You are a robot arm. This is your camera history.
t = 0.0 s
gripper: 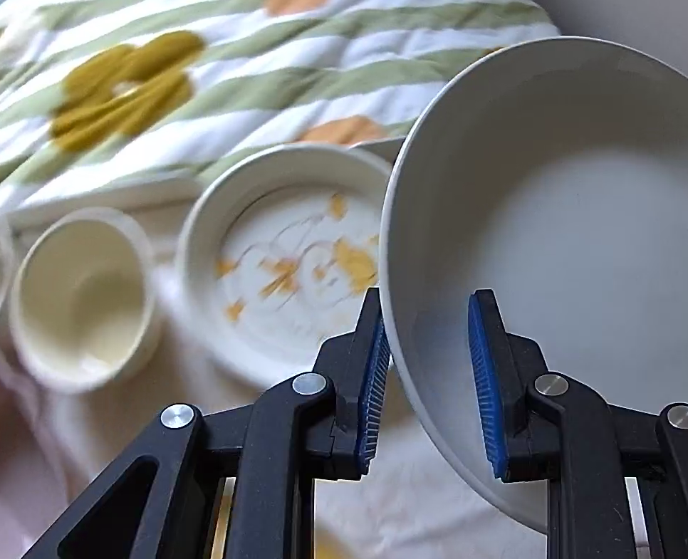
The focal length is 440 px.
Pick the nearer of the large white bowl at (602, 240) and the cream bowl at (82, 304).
The large white bowl is nearer.

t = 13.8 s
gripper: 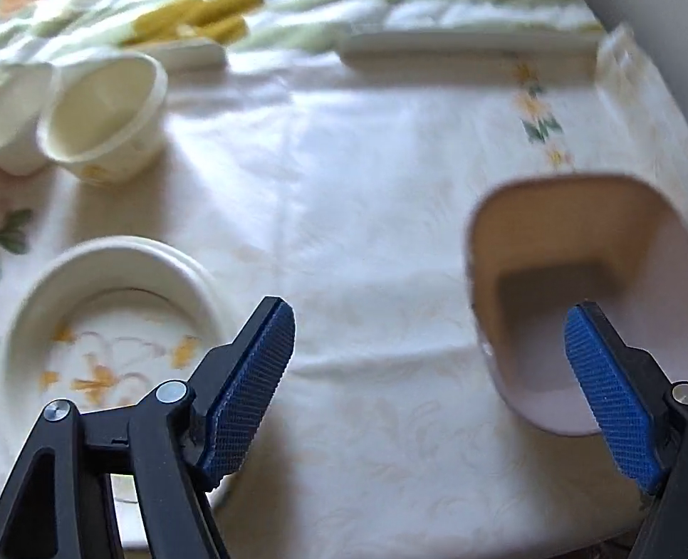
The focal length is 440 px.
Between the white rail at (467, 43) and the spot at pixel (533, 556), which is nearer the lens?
The closer one is the spot at pixel (533, 556).

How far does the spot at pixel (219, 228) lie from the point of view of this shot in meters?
Around 0.287 metres.

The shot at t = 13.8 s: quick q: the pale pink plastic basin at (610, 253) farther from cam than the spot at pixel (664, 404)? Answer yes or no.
yes

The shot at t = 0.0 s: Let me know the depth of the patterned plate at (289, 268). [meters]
0.298 metres, roughly.

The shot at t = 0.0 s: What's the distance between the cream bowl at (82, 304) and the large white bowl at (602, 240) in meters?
Estimated: 0.313 metres.

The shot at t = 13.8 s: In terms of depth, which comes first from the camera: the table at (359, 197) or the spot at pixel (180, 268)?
Looks like the spot at pixel (180, 268).

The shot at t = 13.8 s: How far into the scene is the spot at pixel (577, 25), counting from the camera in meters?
It's roughly 0.607 metres from the lens.

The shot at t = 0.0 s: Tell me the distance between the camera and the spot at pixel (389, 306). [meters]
I'd estimate 0.104 metres.

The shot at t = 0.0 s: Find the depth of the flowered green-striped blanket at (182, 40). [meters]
Around 0.614 metres.

